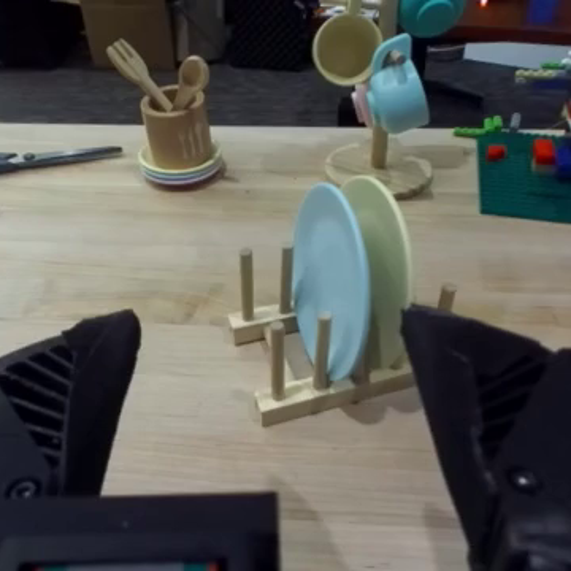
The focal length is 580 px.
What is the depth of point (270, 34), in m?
2.976
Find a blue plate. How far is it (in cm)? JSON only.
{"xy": [329, 259], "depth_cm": 33.7}
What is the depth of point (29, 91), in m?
2.950
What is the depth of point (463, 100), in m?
2.535
